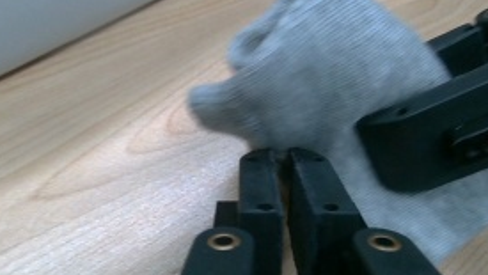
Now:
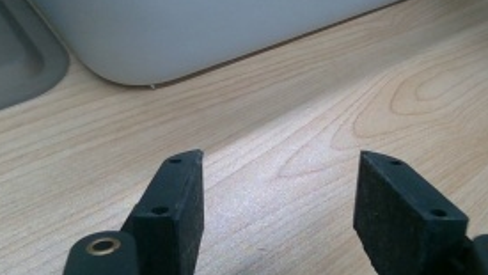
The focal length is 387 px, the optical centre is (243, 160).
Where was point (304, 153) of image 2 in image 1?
[84, 162]
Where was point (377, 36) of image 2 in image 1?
out of view
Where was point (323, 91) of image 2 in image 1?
[147, 70]
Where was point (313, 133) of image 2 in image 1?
[108, 133]
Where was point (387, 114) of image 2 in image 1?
hidden
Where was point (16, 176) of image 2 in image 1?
out of view
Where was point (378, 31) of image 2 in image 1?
out of view
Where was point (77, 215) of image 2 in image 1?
out of view
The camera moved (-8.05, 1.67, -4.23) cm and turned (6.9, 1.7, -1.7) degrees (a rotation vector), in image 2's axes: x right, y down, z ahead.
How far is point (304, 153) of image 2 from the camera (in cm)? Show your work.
In image 1: (84, 162)
Lens distortion: small
Without the rotation = (84, 162) rotated by (-6.9, -1.7, 1.7) degrees = (68, 204)
Parallax in x = 68 − 304 = -236 px
Pixels from centre = 68 − 243 = -175 px
Depth = (focal length × move right − pixels from centre × move ahead) / parallax = (387 × (-8.05) − (-175) × (-4.23)) / (-236) = (-3115.35 − 740.25) / (-236) = -3855.6 / (-236) = 16.3 cm
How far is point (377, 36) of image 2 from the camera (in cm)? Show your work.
In image 1: out of view, so can't triangulate
Depth by eye ≈ 23.5 cm
